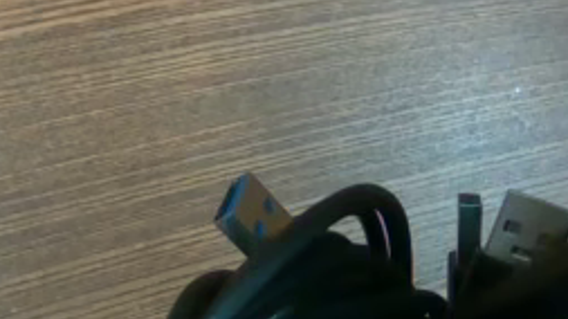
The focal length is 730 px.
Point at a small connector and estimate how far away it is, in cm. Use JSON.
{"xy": [254, 219], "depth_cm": 12.0}
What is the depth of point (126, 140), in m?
0.255
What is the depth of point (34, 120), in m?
0.247
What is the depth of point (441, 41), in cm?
29.2
